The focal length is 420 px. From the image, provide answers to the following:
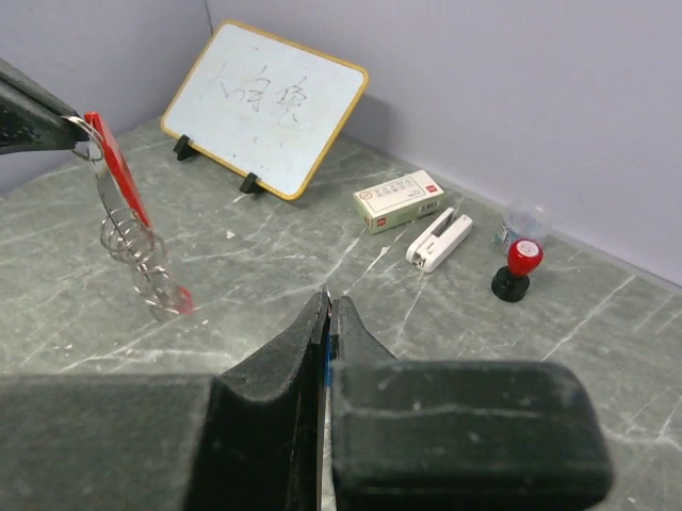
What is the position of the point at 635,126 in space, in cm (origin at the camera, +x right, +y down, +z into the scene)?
(31.6, -13.9, 45.7)

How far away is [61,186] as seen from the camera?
621mm

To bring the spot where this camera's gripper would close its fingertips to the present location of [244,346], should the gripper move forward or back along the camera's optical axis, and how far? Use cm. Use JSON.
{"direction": "forward", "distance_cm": 30.5}

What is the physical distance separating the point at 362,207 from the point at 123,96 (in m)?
0.48

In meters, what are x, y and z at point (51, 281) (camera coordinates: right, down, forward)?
(-0.363, 0.035, 0.506)

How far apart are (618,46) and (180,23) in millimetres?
680

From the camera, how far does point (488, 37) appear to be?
49.9 cm

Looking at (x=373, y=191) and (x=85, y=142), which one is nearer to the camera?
(x=85, y=142)

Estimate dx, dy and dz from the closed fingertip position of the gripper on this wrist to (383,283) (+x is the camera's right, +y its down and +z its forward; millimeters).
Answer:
(45, 21, 365)

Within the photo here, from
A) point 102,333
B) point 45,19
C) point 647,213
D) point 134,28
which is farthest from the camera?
point 134,28

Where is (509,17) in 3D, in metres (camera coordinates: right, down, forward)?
(0.182, -0.267, 0.470)

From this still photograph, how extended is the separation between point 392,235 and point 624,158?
0.950 feet

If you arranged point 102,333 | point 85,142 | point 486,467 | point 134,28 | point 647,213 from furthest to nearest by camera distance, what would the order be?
1. point 134,28
2. point 647,213
3. point 102,333
4. point 85,142
5. point 486,467

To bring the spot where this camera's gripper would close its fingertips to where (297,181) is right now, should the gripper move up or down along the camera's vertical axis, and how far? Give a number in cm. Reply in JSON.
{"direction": "up", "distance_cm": 11.4}

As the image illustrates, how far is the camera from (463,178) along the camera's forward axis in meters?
0.65

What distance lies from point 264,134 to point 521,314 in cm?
42.3

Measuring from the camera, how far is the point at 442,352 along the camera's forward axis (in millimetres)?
454

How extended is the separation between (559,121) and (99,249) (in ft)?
1.98

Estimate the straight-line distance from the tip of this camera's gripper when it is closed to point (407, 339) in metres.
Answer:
0.33

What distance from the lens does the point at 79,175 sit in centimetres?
64.1

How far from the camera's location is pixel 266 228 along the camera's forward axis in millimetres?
572

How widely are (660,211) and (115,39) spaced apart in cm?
81.5

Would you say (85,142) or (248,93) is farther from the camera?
(248,93)

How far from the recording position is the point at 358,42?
0.61 m

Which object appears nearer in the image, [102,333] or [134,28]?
[102,333]

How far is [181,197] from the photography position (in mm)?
609

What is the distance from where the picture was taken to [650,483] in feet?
1.22
